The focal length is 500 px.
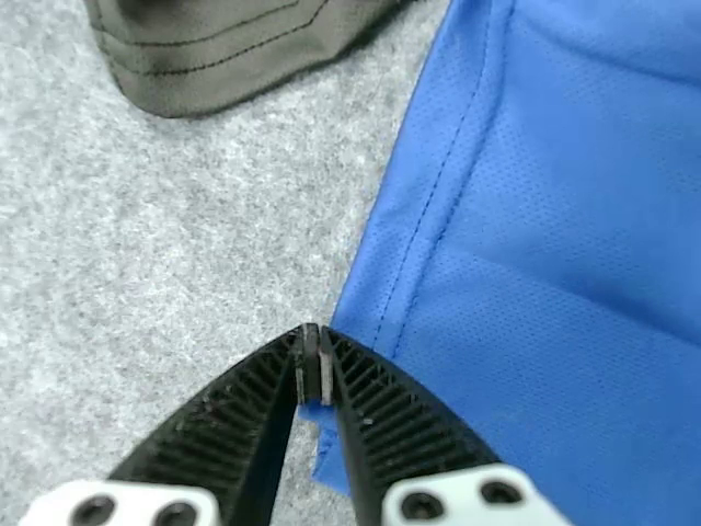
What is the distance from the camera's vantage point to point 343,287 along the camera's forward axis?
0.129m

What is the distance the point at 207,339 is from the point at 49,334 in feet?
0.146

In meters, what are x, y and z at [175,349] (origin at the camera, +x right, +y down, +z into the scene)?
(-0.044, 0.025, 0.136)

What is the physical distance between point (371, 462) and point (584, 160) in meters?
0.090

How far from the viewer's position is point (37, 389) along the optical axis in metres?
0.139

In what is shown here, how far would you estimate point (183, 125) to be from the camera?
0.133m

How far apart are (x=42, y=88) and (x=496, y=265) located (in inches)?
5.10

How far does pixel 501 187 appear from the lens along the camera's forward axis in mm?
124

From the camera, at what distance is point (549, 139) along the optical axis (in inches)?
4.86

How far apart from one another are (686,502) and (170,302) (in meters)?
0.143

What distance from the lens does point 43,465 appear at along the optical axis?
140 millimetres

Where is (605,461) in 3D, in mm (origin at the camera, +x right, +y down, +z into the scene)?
(68, 52, 127)

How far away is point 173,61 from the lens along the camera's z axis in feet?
0.408

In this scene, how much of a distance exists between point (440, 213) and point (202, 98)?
6.8 centimetres

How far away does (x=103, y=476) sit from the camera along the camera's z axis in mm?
139

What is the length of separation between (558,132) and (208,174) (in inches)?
3.54

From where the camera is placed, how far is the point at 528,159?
12.4cm

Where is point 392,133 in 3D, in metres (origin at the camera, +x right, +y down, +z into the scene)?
(0.015, -0.032, 0.130)
